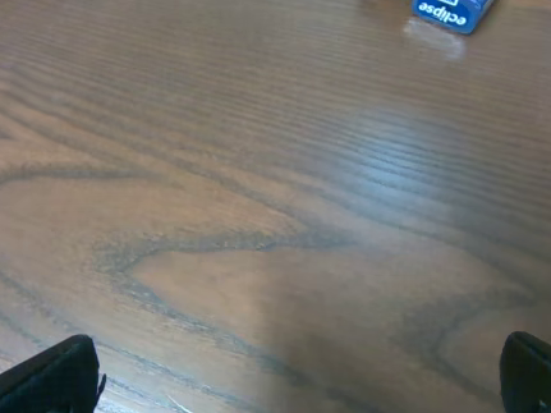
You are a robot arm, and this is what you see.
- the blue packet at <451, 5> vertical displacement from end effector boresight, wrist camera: 3.2 in up
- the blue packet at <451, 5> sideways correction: 3.5 in to the right
